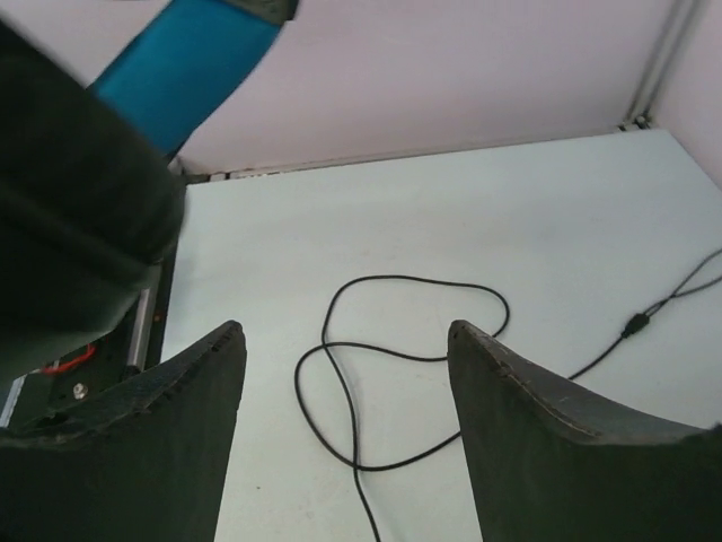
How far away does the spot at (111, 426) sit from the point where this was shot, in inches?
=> Looks like 2.8 inches.
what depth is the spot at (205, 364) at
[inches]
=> I'd say 4.2 inches.
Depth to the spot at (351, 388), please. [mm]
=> The spot at (351, 388) sits about 481 millimeters away.
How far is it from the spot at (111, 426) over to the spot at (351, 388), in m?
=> It's about 0.421 meters.
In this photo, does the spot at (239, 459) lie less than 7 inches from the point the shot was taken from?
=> no
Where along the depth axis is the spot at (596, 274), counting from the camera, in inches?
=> It's about 21.9 inches away.
